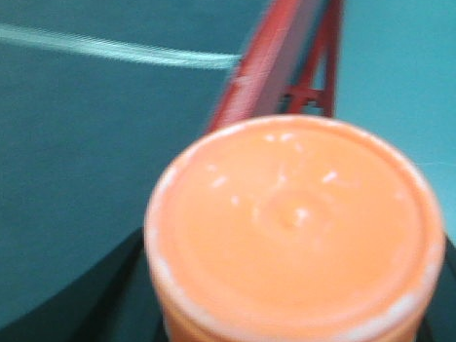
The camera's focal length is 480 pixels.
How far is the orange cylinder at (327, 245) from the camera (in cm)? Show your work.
Actual span: about 5.2 cm
Endpoints: (145, 245), (444, 245)
Apparent span = 444 - 145 = 299 px
Distance from the camera = focal length * actual span / apparent span = 480 * 5.2 / 299 = 8.3 cm
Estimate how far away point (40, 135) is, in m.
0.498
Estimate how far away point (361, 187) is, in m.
0.092
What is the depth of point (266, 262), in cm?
8.0
